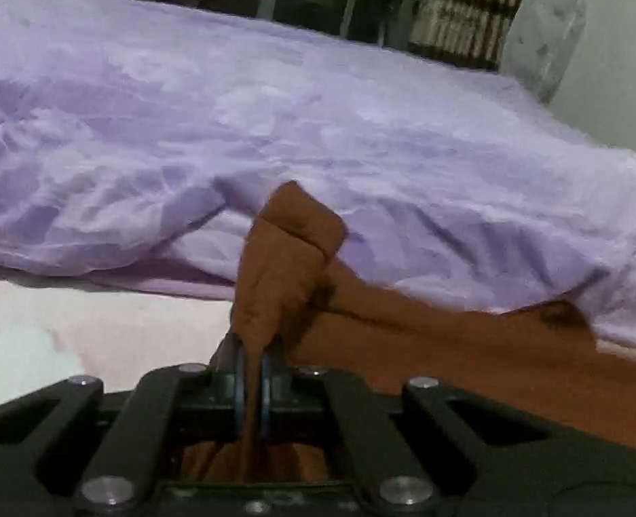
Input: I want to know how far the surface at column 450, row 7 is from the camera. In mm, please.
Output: 2159 mm.
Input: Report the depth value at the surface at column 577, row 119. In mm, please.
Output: 1966 mm.
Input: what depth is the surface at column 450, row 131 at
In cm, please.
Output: 63.9 cm.
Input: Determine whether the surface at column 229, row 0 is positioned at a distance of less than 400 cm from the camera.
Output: Yes.
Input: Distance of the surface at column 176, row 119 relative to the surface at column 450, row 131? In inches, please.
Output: 13.8 in.
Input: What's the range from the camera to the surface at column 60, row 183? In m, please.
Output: 0.381 m.
